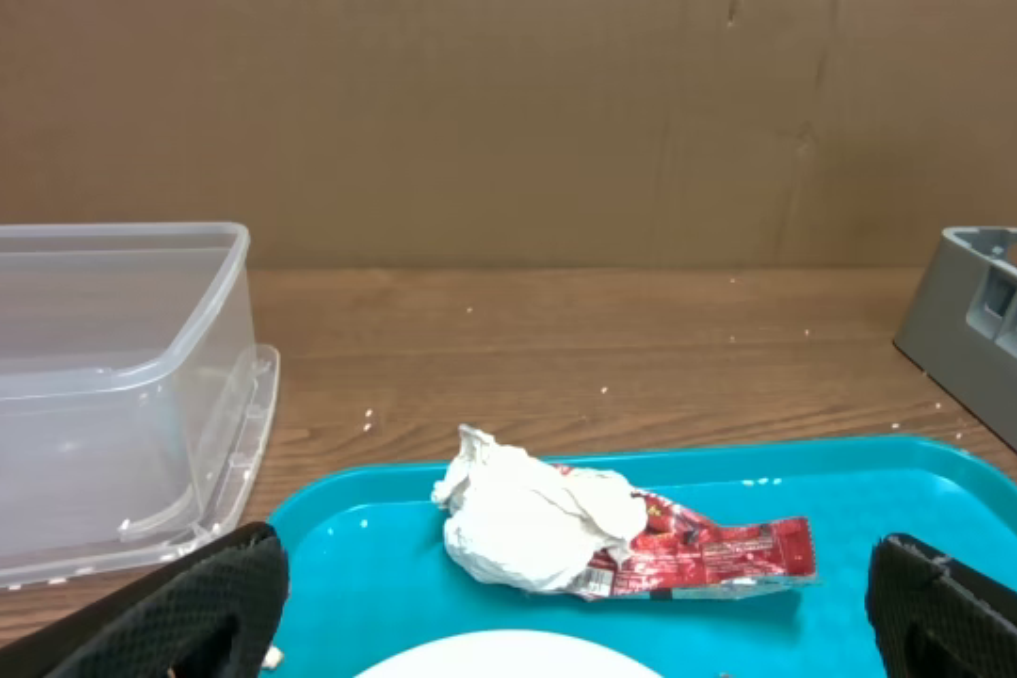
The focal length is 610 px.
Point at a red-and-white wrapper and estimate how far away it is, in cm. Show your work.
Pixel: (697, 558)
Endpoints: (689, 510), (690, 597)
Span in pixels = √((690 − 689)² + (597 − 510)²) = 87 px
True span ≈ 4.1 cm
Distance from the camera = focal length × true span ÷ span in pixels = 610 × 4.1 ÷ 87 = 28.7 cm
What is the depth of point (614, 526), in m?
0.271
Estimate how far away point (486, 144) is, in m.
0.555
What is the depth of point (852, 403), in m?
0.447
